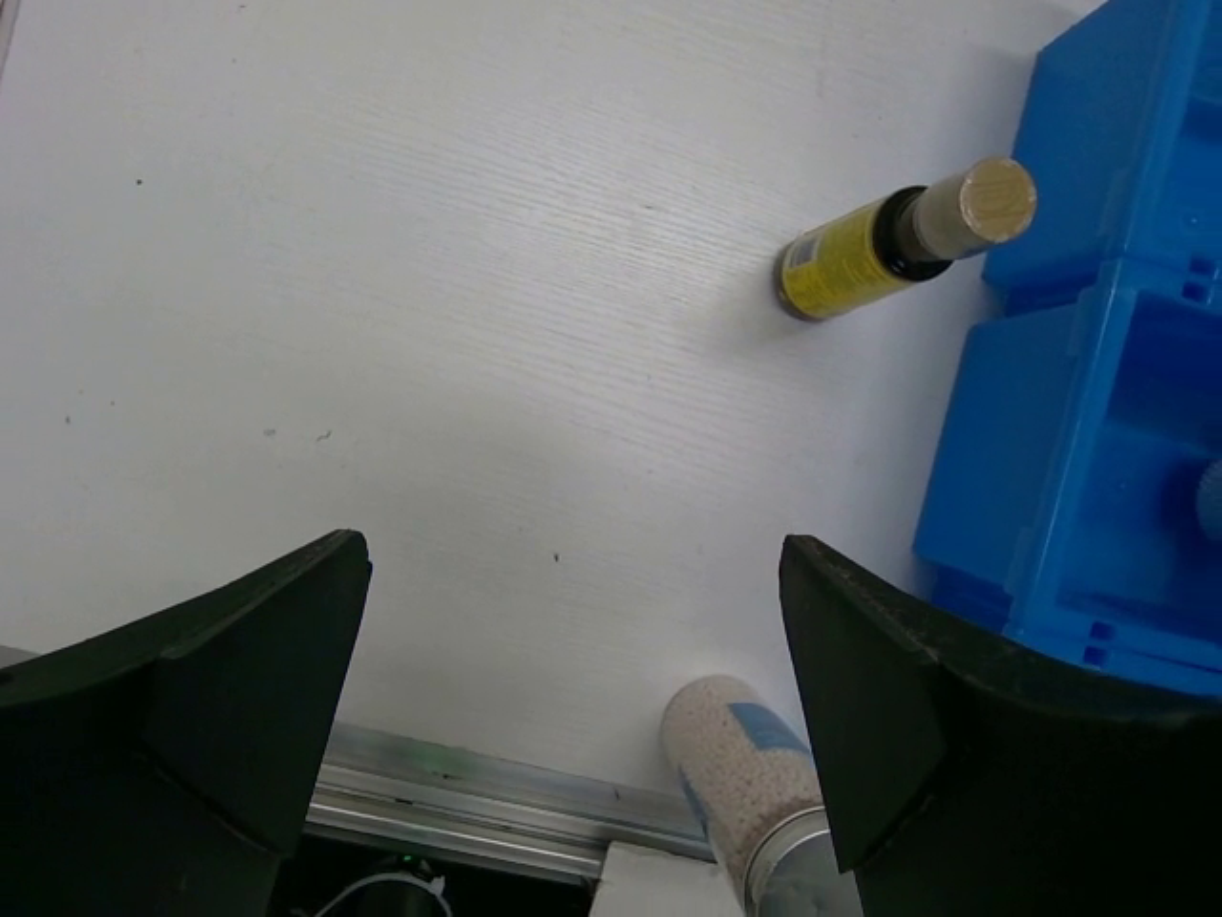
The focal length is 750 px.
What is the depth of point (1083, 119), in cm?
33.8
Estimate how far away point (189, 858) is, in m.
0.087
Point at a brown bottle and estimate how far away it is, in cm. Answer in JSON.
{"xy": [898, 239], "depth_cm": 28.2}
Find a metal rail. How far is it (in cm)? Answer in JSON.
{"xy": [478, 784], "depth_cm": 40.0}
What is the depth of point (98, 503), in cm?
36.0
